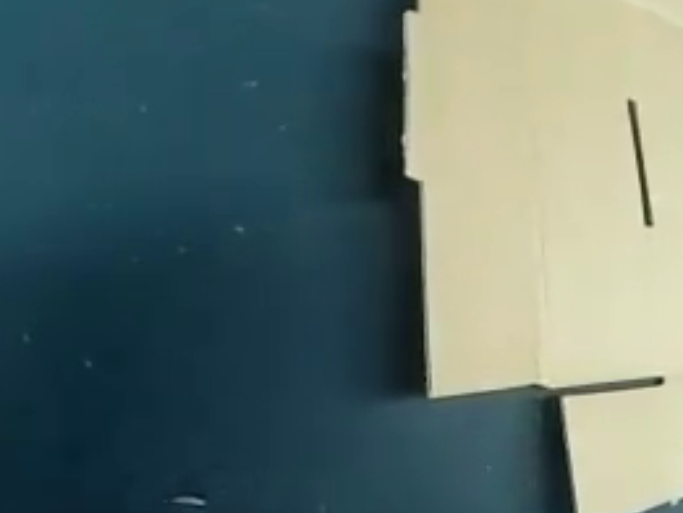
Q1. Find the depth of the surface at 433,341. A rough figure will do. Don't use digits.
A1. Twelve centimetres.

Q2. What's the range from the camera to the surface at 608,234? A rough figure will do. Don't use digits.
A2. Fifteen centimetres.

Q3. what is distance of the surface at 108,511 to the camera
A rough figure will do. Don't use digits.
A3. Ten centimetres.

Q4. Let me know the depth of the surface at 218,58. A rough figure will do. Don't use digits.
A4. Thirteen centimetres.

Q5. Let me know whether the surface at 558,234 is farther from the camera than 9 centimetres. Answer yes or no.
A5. Yes.

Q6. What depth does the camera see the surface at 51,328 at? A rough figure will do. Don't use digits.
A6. Eleven centimetres.

